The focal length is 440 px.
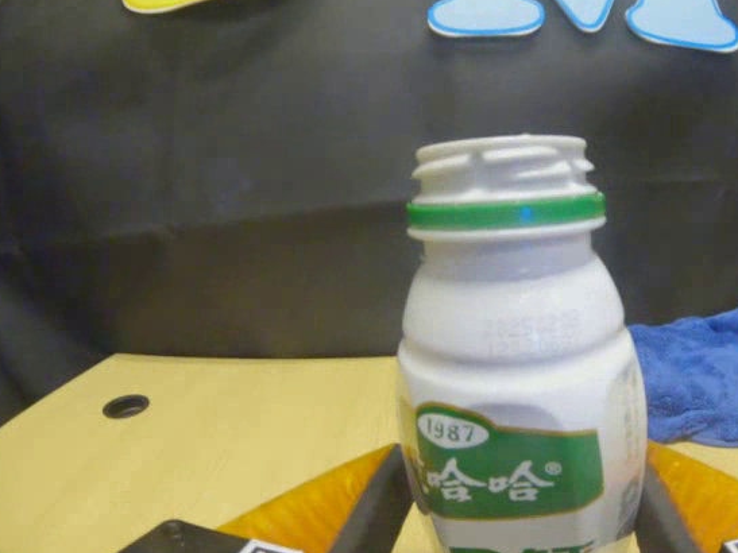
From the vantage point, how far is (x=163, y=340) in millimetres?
403

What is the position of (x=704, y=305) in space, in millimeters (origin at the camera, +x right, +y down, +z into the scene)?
(295, 34, 294)

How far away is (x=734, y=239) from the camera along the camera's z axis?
0.898 feet

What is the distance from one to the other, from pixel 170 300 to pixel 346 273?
0.186m

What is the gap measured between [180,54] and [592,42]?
0.373 meters

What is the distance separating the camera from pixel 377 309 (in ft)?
1.145

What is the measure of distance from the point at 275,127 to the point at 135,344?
11.69 inches

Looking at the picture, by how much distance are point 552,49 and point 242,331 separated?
37.9 cm

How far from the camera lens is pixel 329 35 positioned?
30.1 centimetres

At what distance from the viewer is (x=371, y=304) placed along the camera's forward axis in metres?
0.348

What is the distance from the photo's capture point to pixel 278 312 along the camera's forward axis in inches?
14.31

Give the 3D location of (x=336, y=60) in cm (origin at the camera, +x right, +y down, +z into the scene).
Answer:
(-3.8, -19.4, 30.5)

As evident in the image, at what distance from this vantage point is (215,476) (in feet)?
0.689

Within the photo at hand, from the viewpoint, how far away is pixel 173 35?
32.6 cm

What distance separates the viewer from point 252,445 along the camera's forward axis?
9.56 inches

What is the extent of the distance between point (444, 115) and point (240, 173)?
0.574 ft

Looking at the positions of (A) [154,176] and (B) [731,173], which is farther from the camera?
(A) [154,176]

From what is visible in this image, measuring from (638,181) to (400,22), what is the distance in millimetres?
249

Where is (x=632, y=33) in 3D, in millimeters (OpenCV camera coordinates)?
(204, -238, 253)
